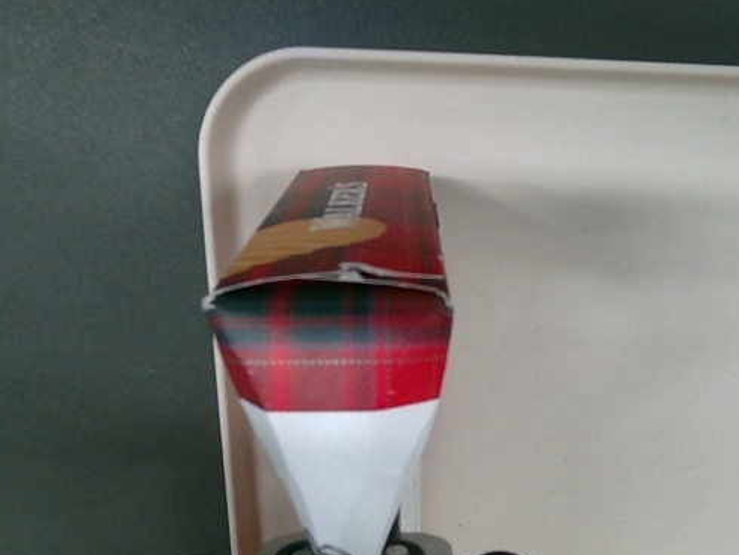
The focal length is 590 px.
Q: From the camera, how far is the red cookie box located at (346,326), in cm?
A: 8.9 cm
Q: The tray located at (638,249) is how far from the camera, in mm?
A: 217 mm
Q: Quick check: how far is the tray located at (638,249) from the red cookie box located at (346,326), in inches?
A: 6.6 in
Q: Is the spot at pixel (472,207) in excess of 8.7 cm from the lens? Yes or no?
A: yes
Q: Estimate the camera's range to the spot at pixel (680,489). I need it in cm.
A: 24.3 cm
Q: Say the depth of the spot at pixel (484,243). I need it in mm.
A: 214 mm
